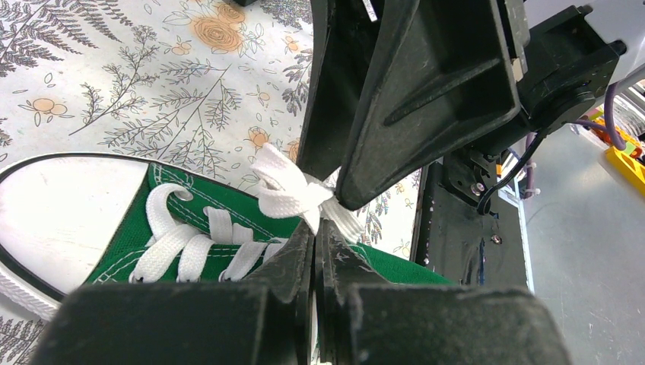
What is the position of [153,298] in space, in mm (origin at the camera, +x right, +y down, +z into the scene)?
(-17, 11, 32)

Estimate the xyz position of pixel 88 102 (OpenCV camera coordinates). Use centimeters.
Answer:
(-15.2, -5.4, 20.9)

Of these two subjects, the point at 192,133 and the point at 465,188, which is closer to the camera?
the point at 192,133

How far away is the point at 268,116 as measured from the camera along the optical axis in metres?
0.274

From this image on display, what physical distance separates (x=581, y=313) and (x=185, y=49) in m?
0.455

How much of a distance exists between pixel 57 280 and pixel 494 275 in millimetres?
315

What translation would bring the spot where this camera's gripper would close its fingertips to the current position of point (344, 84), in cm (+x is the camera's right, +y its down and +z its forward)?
(1.2, -6.8, 1.1)

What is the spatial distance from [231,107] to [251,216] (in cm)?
11.8

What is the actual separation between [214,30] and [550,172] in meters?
0.473

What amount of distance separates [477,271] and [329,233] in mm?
227

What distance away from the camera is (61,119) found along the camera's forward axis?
0.196 metres

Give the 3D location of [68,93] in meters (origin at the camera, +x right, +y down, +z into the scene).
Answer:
(-0.162, -0.058, 0.206)

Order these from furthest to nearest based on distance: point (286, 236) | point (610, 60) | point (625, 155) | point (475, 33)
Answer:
point (625, 155) → point (610, 60) → point (286, 236) → point (475, 33)

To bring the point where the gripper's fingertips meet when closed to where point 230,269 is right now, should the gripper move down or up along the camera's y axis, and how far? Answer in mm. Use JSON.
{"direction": "down", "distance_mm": 18}

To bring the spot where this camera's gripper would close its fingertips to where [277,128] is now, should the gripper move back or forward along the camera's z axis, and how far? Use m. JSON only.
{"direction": "forward", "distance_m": 0.123}

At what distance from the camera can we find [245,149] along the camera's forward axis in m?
0.247

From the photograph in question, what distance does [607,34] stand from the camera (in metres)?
0.265

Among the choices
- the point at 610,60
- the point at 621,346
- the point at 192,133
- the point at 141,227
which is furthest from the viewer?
the point at 621,346

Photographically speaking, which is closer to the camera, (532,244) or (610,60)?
(610,60)

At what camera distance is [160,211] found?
14.8 cm

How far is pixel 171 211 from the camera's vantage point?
155 millimetres

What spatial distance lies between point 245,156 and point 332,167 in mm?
100

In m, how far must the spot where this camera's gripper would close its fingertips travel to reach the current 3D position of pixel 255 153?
0.120

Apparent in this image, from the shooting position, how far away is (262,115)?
0.272 m

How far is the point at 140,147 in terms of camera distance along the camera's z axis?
21.0 cm

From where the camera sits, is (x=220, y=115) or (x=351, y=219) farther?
(x=220, y=115)

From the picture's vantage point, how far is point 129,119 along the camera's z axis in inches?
8.53
